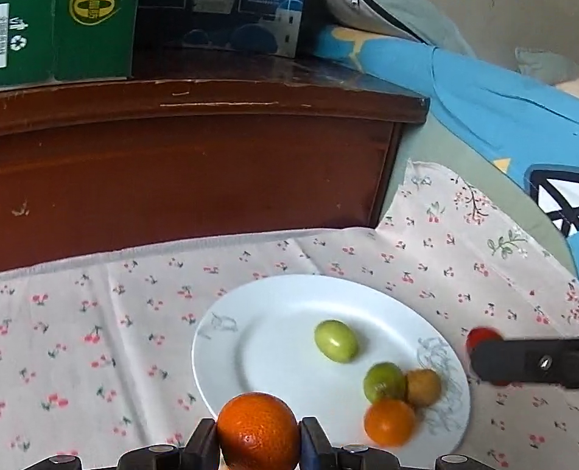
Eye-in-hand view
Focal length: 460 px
the blue cushion at (567,167) distance from viewpoint: 34.1 cm.
the cherry-print cloth at (19,374) / the small orange at (390,421) distance: 25.2 cm.
the white plate at (262,338) distance to camera: 33.5 cm.
more distant: the cherry-print cloth at (19,374) or the brown wooden cabinet at (165,173): The brown wooden cabinet.
camera range to the surface at (181,319): 34.4 cm.
est. distance the brown wooden cabinet at (165,173) to the blue cushion at (567,167): 34.7 cm.
the small orange at (390,421) camera range: 25.7 cm.
